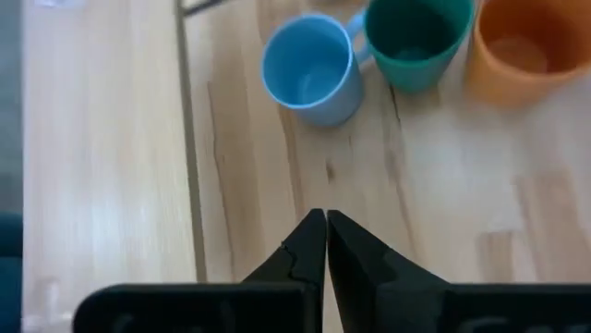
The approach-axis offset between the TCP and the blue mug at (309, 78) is 0.254 m.
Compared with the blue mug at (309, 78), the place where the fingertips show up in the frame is lower.
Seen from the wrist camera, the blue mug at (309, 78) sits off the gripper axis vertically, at 0.037 m up.
